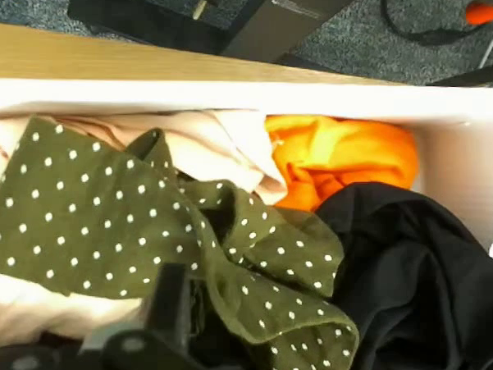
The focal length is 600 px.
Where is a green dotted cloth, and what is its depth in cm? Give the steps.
Location: (99, 216)
Edges: (5, 171), (346, 316)
Apparent span = sqrt((346 - 5)**2 + (316 - 171)**2) = 371 px
Physical span ~ 21.8 cm
Depth = focal length * physical span / apparent span = 600 * 21.8 / 371 = 35.3 cm
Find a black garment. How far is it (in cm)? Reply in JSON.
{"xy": [420, 286], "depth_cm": 40.1}
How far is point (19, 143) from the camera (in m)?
0.33
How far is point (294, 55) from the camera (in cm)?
118.6
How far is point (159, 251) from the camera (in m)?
0.34
